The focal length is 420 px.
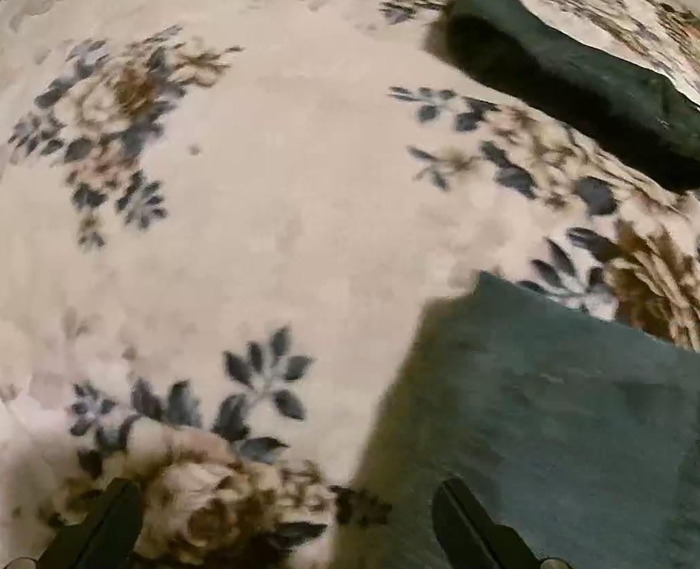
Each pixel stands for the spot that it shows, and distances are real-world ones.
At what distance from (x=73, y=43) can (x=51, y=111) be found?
126mm

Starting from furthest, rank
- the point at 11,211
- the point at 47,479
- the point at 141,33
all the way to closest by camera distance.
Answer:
1. the point at 141,33
2. the point at 11,211
3. the point at 47,479

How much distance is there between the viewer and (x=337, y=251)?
246 millimetres

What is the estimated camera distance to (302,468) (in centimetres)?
19.1

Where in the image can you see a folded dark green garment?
(578, 80)

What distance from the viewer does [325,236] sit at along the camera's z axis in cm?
25.0

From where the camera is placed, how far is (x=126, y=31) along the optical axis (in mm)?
337

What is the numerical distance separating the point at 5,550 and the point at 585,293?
0.394 metres

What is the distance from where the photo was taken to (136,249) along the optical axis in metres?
0.236

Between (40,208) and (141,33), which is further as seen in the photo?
(141,33)

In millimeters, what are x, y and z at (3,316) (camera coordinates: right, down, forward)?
(-232, 9, 213)

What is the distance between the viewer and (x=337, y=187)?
0.267 meters

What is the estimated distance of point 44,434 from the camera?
0.184 m

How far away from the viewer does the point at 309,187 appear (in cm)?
26.5

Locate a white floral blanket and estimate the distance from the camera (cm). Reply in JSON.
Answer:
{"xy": [256, 176], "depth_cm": 26.5}

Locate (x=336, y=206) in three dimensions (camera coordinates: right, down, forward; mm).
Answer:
(-7, -49, 261)

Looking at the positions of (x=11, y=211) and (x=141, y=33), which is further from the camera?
(x=141, y=33)

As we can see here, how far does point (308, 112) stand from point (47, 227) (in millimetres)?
204

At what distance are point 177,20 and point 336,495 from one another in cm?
44.9
